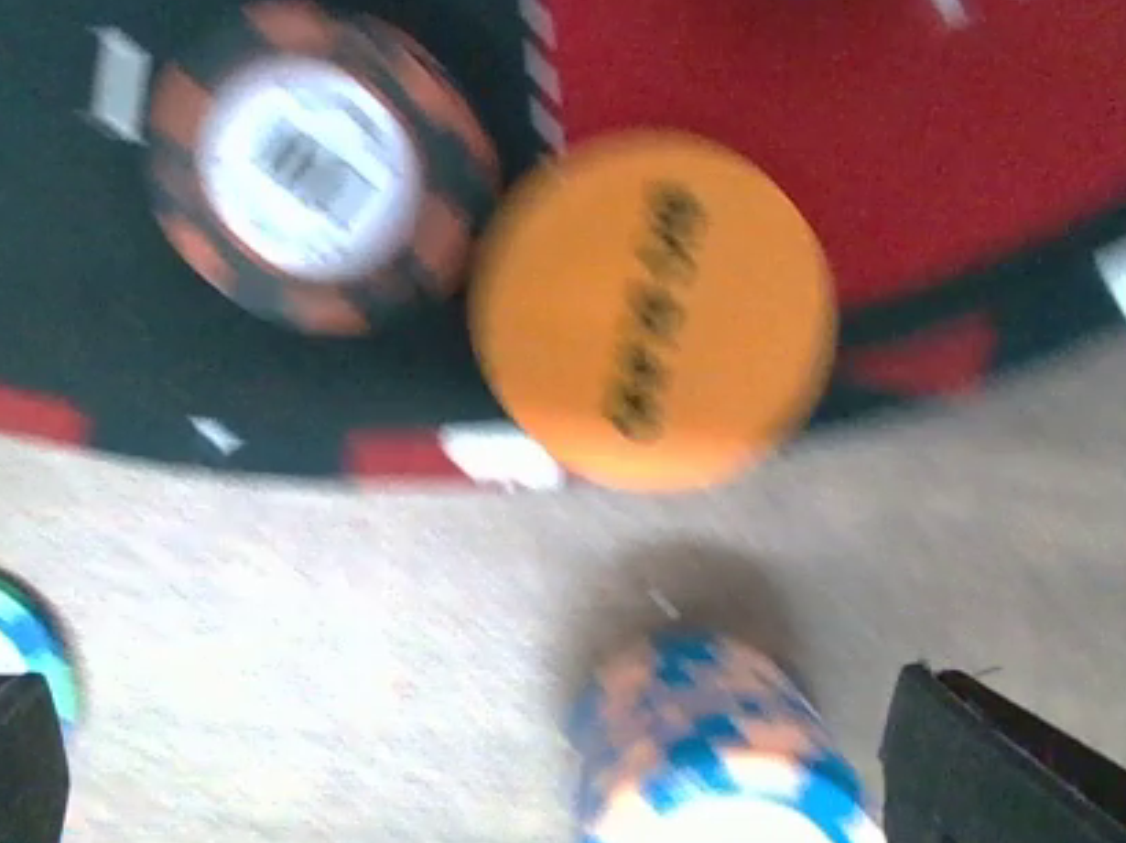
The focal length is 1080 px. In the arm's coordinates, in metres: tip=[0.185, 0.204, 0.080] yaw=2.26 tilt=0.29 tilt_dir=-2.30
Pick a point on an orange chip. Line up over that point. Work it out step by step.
Orange chip: at (652, 284)
Going straight down, the gripper lands at: (490, 511)
Error right in the picture ≈ 0.023 m
Error up in the picture ≈ 0.036 m
Picture right, in the arm's axes = (cos(yaw), sin(yaw)) = (cos(2.26), sin(2.26)) = (-0.636, 0.772)
Picture up, in the arm's axes = (-sin(yaw), cos(yaw)) = (-0.772, -0.636)
Move = error right × picture right + error up × picture up = 0.023 × (-0.636, 0.772) + 0.036 × (-0.772, -0.636) = (-0.042, -0.005) m
Goal = tip + move = (0.185, 0.204) + (-0.042, -0.005) = (0.143, 0.199) m
Distance to move = √((-0.042)² + (-0.005)²) = 0.042 m
Lined up before the move (within 0.02 m)? 0.042 ≥ 0.02, so no
